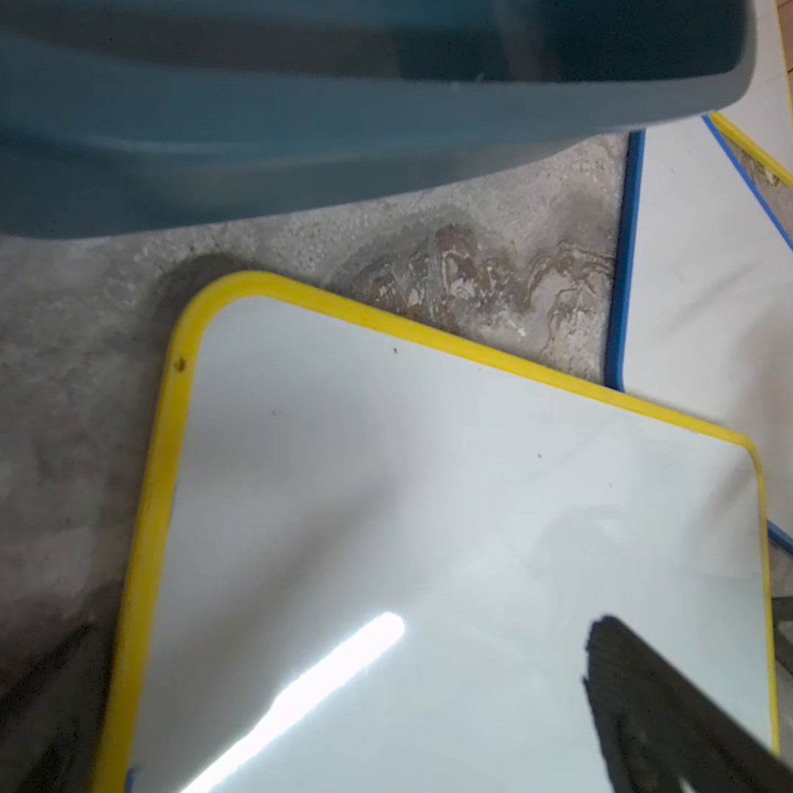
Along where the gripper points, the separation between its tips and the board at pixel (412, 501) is 1.9 inches.
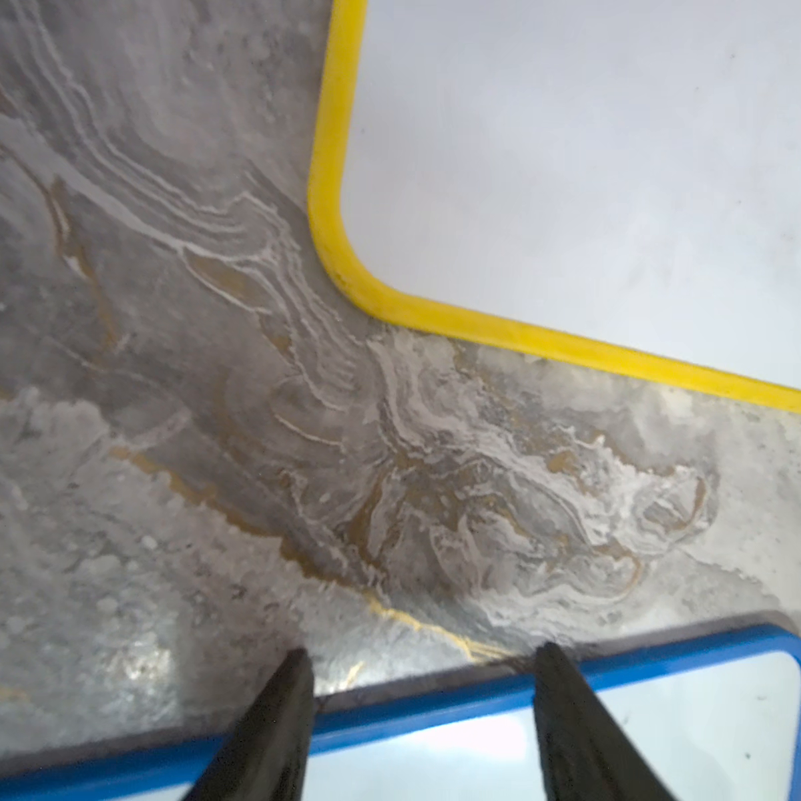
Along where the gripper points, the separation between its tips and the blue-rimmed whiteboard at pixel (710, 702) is 0.7 inches.
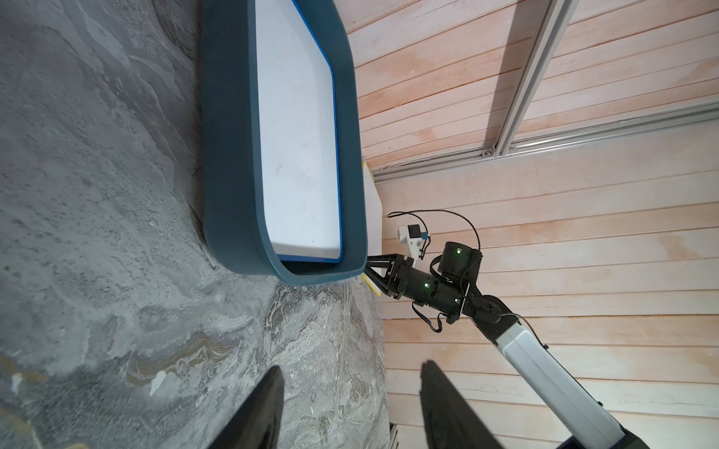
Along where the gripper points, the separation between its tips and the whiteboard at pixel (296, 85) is 11.7 inches.
